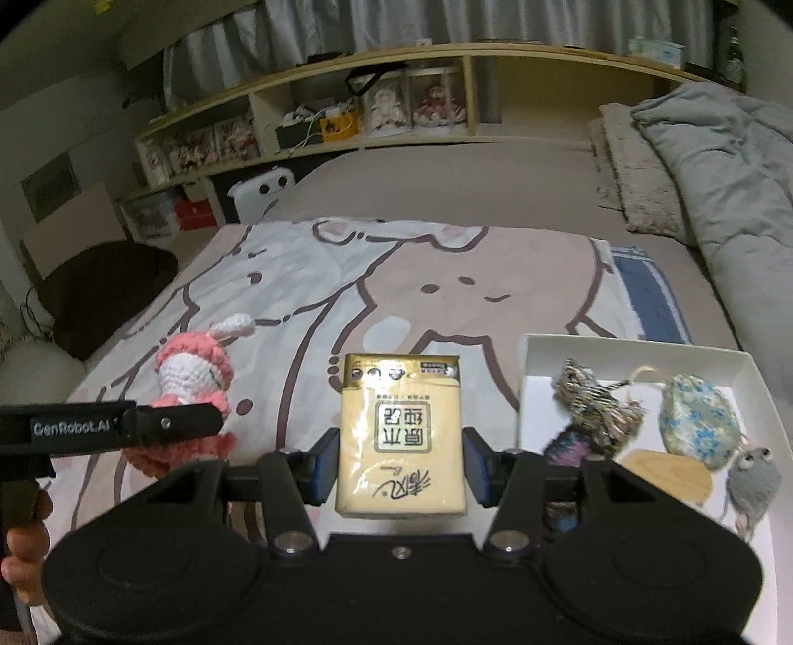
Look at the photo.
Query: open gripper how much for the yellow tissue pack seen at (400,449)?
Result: 4.4 centimetres
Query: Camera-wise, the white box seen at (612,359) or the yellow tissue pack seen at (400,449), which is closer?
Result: the yellow tissue pack
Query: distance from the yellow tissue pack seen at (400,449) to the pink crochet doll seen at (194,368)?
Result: 13.6 centimetres
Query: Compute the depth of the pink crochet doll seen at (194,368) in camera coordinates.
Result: 18.7 centimetres
